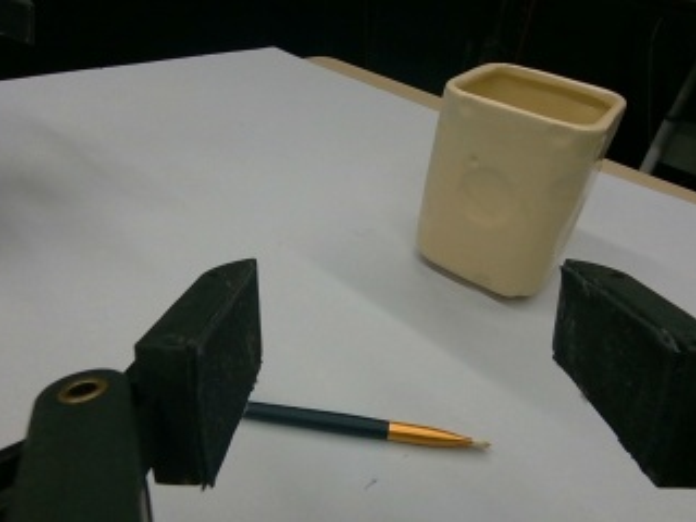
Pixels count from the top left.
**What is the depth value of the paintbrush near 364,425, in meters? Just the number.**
0.196

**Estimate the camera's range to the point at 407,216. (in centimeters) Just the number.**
34.1

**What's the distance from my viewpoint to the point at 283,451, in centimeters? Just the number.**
19.0

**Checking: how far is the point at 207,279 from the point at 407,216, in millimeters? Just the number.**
263

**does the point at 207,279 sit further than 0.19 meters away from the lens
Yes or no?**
no

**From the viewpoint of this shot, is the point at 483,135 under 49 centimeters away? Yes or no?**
yes

